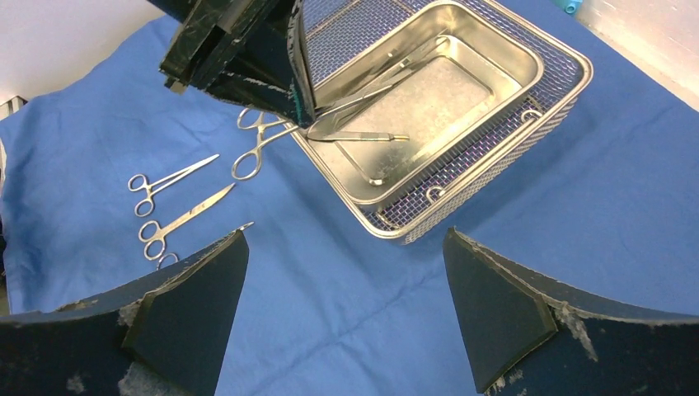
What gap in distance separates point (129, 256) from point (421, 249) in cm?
34.4

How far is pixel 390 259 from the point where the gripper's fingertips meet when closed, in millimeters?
214

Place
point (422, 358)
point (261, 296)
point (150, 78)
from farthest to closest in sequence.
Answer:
point (150, 78), point (261, 296), point (422, 358)

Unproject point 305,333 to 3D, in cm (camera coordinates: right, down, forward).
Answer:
(-4.1, 13.0, 34.5)

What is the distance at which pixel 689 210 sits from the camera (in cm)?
31.2

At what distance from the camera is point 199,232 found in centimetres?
41.8

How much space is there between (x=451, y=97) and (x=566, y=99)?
5.08 inches

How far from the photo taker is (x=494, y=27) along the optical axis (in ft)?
1.253

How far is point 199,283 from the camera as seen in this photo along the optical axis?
0.100 m

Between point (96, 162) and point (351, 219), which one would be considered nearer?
point (351, 219)

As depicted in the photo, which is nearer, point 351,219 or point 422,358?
point 422,358

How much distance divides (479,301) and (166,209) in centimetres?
42.7

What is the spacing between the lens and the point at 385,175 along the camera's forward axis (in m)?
0.386

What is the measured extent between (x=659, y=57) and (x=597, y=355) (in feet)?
1.552

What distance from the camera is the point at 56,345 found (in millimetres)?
52

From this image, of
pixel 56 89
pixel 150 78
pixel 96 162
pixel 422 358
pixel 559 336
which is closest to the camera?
pixel 559 336

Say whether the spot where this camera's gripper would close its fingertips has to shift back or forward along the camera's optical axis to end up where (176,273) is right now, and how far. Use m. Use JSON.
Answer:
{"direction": "back", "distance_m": 0.054}

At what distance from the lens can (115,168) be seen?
1.586 feet

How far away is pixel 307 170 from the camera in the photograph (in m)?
0.415

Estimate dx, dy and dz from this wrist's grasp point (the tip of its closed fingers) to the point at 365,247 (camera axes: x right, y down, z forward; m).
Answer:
(0.020, 0.033, 0.215)

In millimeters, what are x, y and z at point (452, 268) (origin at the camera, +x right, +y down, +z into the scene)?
(41, 27, 138)

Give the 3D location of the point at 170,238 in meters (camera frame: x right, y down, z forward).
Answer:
(-0.212, 0.046, 0.425)

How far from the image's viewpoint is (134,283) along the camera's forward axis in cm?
8.9

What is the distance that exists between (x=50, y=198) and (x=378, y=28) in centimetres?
50.7

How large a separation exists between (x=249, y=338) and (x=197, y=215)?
162 mm

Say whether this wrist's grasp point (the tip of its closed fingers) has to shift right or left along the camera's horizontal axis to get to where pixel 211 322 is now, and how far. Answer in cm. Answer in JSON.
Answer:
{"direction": "left", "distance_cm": 4.0}

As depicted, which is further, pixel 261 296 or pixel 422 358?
pixel 261 296
